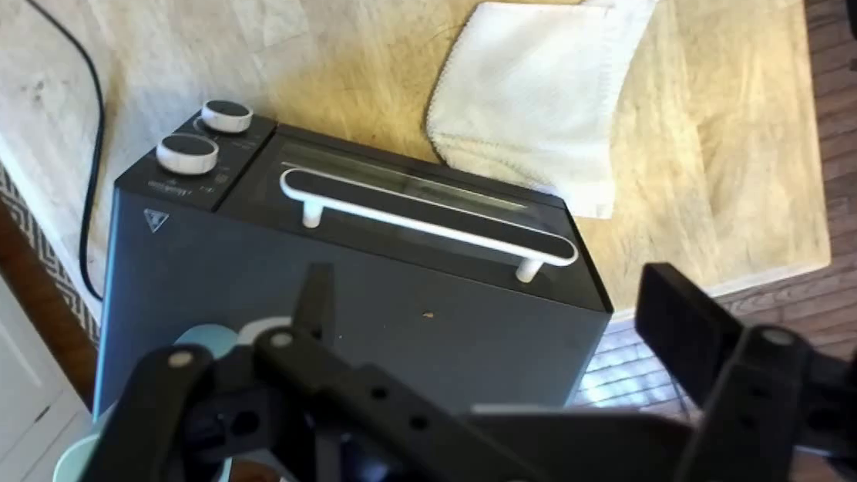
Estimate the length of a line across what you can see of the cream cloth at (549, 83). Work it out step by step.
Physical size ~ 16.3 cm
Opposite edges: (447, 61), (617, 99)
Size in pixels = sqrt((617 - 447)**2 + (99 - 61)**2) = 174 px
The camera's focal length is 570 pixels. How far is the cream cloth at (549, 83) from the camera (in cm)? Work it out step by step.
Distance = focal length * physical size / size in pixels = 570 * 16.3 / 174 = 53.4 cm
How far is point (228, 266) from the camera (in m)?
0.392
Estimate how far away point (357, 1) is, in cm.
51.6
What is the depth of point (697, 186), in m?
0.559
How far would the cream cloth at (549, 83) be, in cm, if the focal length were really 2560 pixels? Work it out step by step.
Distance = focal length * physical size / size in pixels = 2560 * 16.3 / 174 = 239.8 cm
